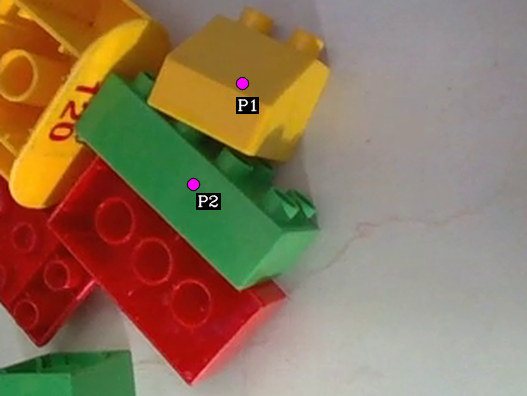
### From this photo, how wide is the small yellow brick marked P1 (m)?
0.041

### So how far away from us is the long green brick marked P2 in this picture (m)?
0.168

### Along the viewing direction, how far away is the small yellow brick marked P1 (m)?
0.165

